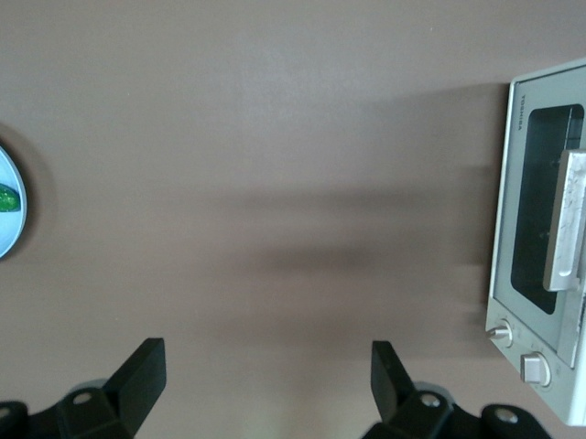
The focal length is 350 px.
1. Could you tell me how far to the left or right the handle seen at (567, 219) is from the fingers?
right by 10.1 in
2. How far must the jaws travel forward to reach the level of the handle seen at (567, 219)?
around 6.8 in
